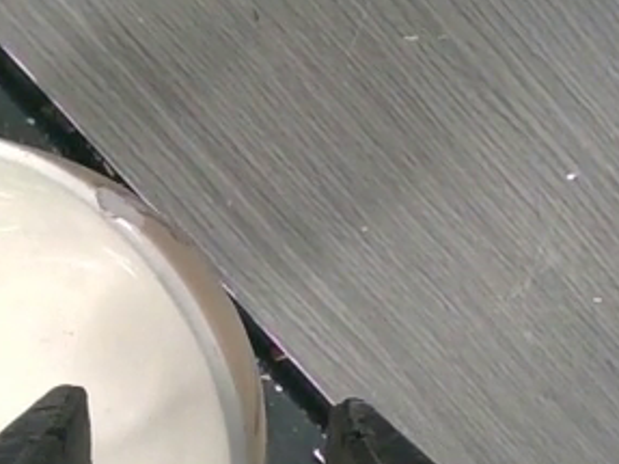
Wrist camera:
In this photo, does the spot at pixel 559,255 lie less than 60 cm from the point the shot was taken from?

yes

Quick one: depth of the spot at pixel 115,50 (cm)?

35.3 cm

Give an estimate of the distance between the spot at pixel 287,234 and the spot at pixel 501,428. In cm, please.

11.8 cm

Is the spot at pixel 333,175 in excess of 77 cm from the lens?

no

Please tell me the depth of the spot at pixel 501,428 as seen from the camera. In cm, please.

38.2 cm

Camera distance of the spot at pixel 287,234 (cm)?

36.7 cm

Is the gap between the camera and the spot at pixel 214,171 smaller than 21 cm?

no

